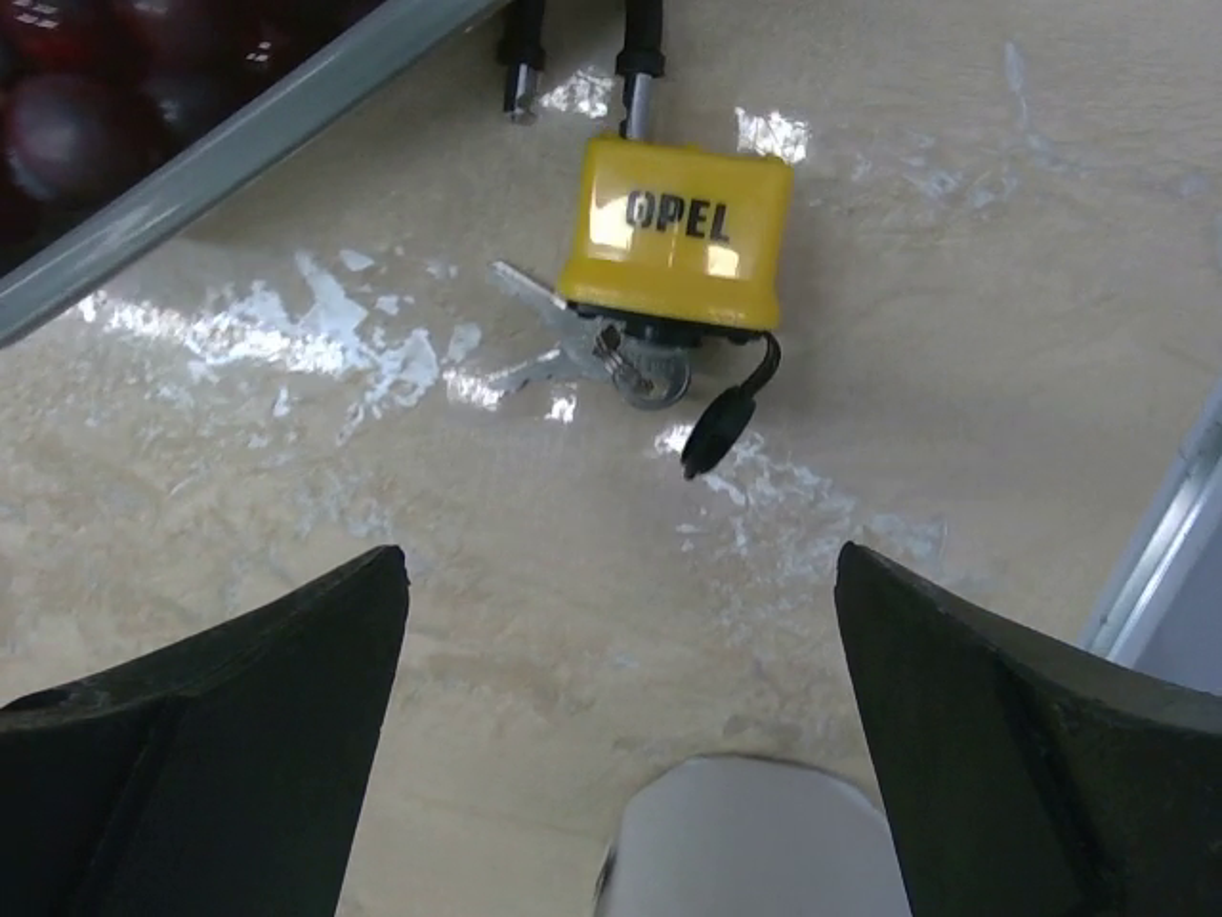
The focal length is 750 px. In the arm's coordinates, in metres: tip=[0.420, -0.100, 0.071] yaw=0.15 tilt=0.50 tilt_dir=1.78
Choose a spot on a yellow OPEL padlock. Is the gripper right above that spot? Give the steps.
Yellow OPEL padlock: at (678, 239)
Spot straight below the gripper: (628, 453)
Gap right in the picture ≈ 0.011 m
Gap up in the picture ≈ 0.059 m
Picture right, in the arm's axes = (cos(yaw), sin(yaw)) = (cos(0.15), sin(0.15)) = (0.989, 0.149)
Picture up, in the arm's axes = (-sin(yaw), cos(yaw)) = (-0.149, 0.989)
Move = gap right * picture right + gap up * picture up = 0.011 * (0.989, 0.149) + 0.059 * (-0.149, 0.989) = (0.002, 0.060) m
Goal = tip + move = (0.420, -0.100) + (0.002, 0.060) = (0.422, -0.040) m
Length of the move = sqrt(0.002^2 + 0.060^2) = 0.060 m
Lined up (within 0.02 m)? 0.060 >= 0.02, so no
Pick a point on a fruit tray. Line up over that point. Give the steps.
Fruit tray: at (230, 163)
Spot straight below the gripper: (628, 453)
Gap right in the picture ≈ -0.063 m
Gap up in the picture ≈ 0.073 m
Picture right, in the arm's axes = (cos(yaw), sin(yaw)) = (cos(0.15), sin(0.15)) = (0.989, 0.149)
Picture up, in the arm's axes = (-sin(yaw), cos(yaw)) = (-0.149, 0.989)
Move = gap right * picture right + gap up * picture up = -0.063 * (0.989, 0.149) + 0.073 * (-0.149, 0.989) = (-0.073, 0.063) m
Goal = tip + move = (0.420, -0.100) + (-0.073, 0.063) = (0.347, -0.037) m
Length of the move = sqrt((-0.073)^2 + 0.063^2) = 0.096 m
Lined up already (within 0.02 m)? 0.096 >= 0.02, so no
